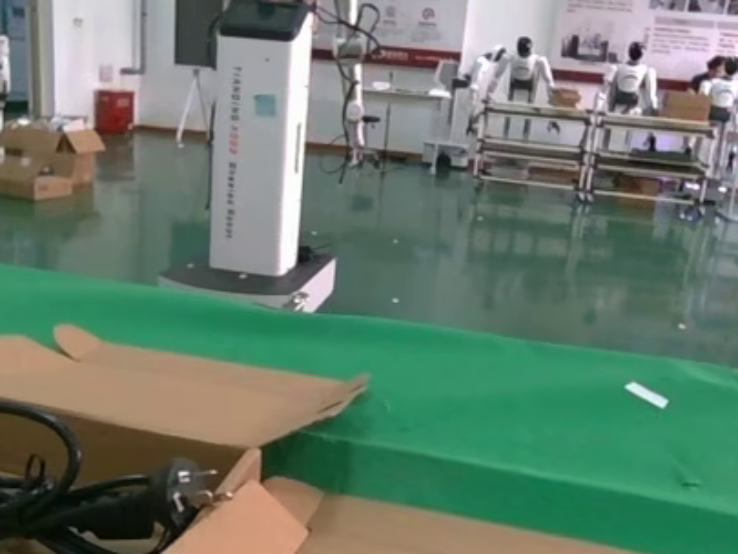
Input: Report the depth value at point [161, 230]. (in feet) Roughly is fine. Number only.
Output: 14
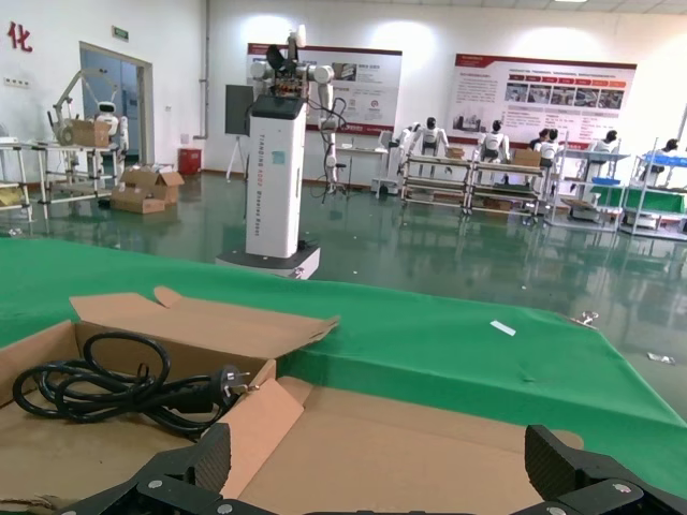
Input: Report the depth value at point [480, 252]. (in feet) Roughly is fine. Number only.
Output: 14
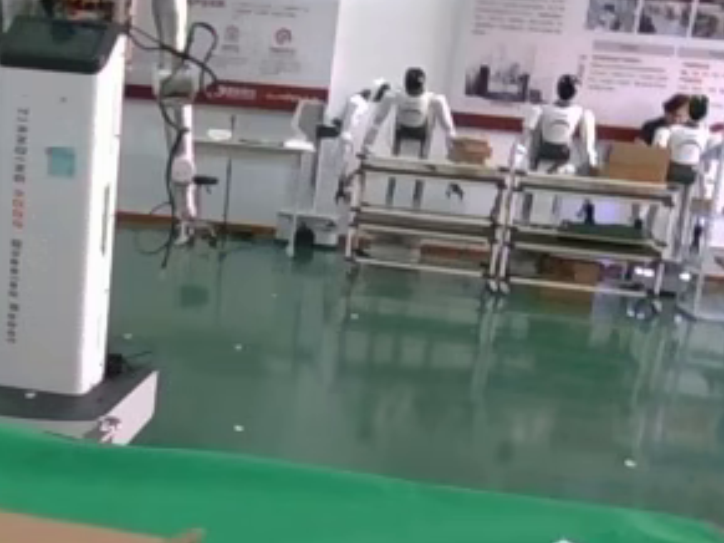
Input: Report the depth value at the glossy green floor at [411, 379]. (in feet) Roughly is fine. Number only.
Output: 13
